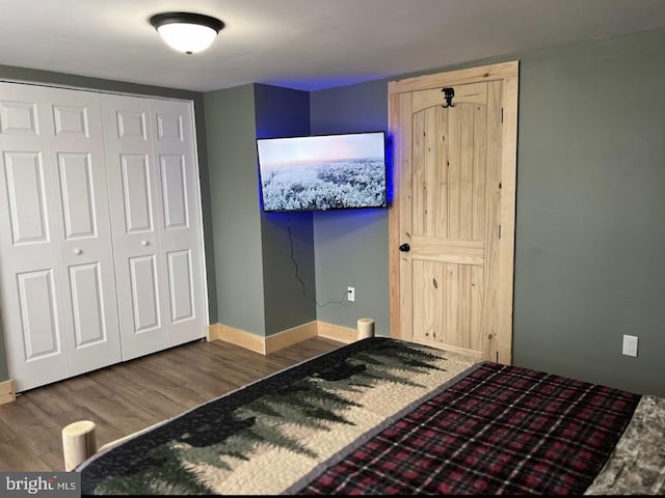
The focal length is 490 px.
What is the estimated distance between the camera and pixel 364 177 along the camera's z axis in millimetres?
3664

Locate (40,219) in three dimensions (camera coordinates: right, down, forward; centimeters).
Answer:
(-204, -21, 341)

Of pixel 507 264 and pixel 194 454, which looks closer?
pixel 194 454

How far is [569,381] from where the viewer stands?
2.05m

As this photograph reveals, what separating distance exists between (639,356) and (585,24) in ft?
6.22

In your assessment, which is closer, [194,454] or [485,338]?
[194,454]

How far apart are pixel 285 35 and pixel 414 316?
2311 millimetres

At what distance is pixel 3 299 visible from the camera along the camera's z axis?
329cm

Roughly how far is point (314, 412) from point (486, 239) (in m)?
2.10

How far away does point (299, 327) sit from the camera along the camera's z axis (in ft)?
14.5

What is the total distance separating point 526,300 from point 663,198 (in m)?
1.00

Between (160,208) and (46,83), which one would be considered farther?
(160,208)

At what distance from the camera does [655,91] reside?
2.69 meters

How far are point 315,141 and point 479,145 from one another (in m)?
1.20

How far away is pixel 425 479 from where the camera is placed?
1.39 meters

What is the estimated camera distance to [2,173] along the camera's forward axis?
3.22 meters

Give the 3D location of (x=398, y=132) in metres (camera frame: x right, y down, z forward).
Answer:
(0.51, -0.90, 3.78)

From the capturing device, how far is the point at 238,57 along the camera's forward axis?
307cm

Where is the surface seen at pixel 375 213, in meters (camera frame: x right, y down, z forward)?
(0.35, -0.29, 4.02)

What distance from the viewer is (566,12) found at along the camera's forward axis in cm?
238

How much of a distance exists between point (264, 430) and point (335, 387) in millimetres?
420

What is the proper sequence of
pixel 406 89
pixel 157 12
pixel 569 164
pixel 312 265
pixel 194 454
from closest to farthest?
pixel 194 454 < pixel 157 12 < pixel 569 164 < pixel 406 89 < pixel 312 265

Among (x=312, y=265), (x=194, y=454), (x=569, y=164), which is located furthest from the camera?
(x=312, y=265)
